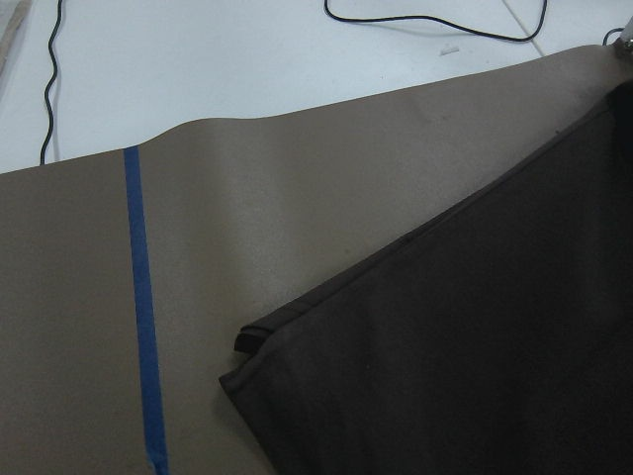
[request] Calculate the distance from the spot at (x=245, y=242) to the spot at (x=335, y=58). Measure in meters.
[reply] 0.303m.
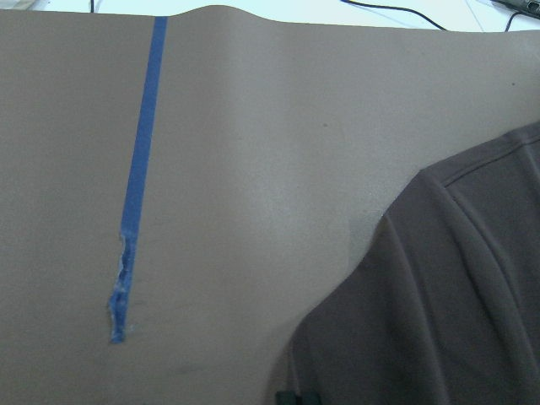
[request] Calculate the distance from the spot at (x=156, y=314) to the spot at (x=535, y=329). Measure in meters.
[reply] 0.199m.
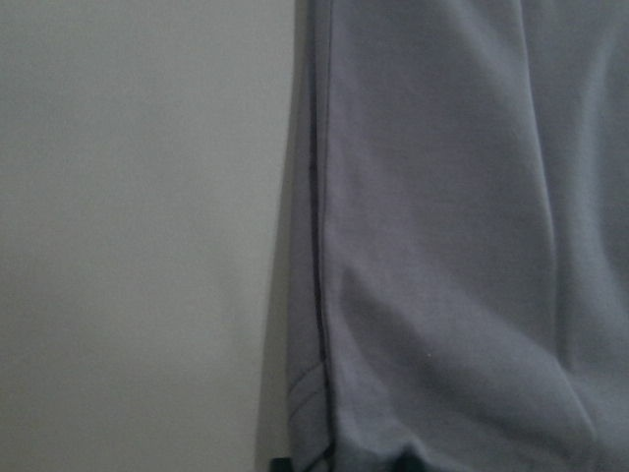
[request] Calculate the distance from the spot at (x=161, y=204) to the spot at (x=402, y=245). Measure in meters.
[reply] 0.093m.
